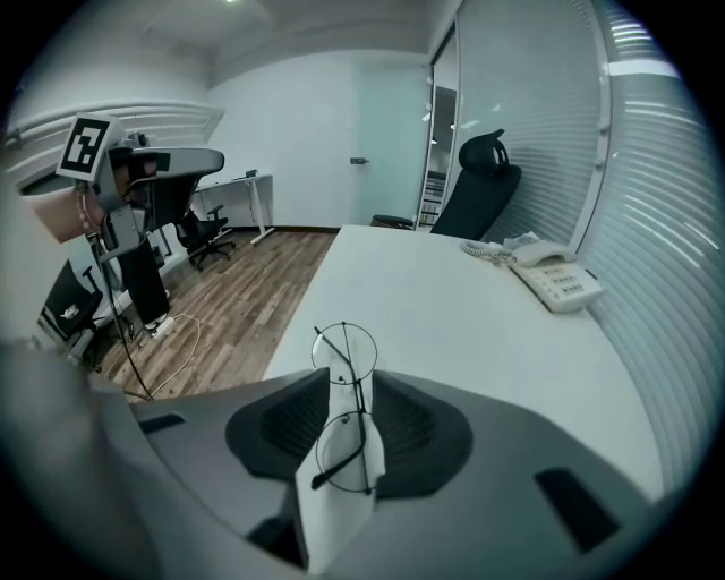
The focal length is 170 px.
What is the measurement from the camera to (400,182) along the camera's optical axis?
198.6 centimetres

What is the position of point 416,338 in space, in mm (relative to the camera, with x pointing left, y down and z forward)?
(-67, 55, 179)

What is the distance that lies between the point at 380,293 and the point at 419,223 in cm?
255.4

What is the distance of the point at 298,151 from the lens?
186.8 centimetres

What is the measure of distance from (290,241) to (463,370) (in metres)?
2.538

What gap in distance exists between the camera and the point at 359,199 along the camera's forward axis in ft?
7.228

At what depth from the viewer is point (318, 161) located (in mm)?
1938

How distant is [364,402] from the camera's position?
0.412ft

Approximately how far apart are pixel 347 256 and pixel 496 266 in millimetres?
332

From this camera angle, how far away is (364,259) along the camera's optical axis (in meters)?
0.312

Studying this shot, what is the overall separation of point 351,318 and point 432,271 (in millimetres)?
181

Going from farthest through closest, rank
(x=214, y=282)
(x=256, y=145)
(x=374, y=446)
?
(x=256, y=145) > (x=214, y=282) > (x=374, y=446)

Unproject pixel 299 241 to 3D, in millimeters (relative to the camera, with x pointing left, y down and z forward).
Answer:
(799, -669, 2320)

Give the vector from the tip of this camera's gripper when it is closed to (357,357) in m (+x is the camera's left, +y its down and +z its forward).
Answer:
(-0.008, 0.014, 0.054)

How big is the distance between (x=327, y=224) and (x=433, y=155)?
1759 mm

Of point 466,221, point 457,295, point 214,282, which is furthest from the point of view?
point 214,282

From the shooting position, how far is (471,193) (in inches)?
23.09

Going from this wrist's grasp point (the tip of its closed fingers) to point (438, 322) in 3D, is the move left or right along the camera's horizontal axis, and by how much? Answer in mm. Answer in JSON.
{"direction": "right", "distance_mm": 110}

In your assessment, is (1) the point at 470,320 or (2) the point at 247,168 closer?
(1) the point at 470,320

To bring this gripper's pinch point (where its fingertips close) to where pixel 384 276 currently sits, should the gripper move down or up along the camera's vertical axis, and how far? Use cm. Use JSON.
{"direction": "up", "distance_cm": 7.2}

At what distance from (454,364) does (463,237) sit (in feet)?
1.984

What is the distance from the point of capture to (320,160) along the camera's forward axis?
1.928 metres

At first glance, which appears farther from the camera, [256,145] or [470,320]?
[256,145]

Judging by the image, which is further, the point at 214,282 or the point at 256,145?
the point at 256,145

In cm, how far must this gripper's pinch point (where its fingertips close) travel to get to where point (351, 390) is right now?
4.5

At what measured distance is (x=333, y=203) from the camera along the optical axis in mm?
2286

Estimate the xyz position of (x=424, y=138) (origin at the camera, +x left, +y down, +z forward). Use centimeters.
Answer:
(-83.0, -182.7, 160.1)
